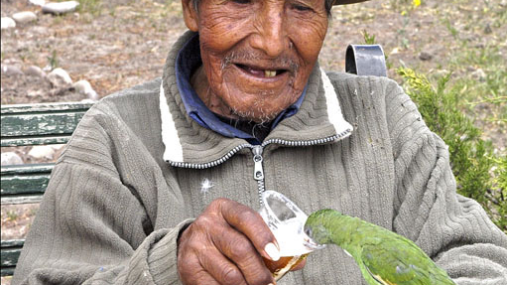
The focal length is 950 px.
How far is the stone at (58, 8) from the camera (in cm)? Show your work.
Endpoints: (41, 9), (79, 6)
Actual size ≈ 29.6 cm
Size in the image = √((79 - 41)² + (9 - 6)²) = 38 px
Depth = focal length × actual size / size in the image = 950 × 29.6 / 38 = 740.0 cm
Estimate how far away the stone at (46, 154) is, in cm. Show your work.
Endpoints: (27, 154), (60, 152)
Actual size ≈ 19.2 cm
Size in the image = √((60 - 27)² + (154 - 152)²) = 33 px
Depth = focal length × actual size / size in the image = 950 × 19.2 / 33 = 552.7 cm
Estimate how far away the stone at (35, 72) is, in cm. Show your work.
Endpoints: (25, 69), (46, 75)
Actual size ≈ 14.6 cm
Size in the image = √((46 - 25)² + (75 - 69)²) = 22 px
Depth = focal length × actual size / size in the image = 950 × 14.6 / 22 = 630.5 cm
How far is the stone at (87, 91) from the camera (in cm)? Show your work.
Endpoints: (79, 80), (93, 101)
Actual size ≈ 16.1 cm
Size in the image = √((93 - 79)² + (101 - 80)²) = 25 px
Depth = focal length × actual size / size in the image = 950 × 16.1 / 25 = 611.8 cm
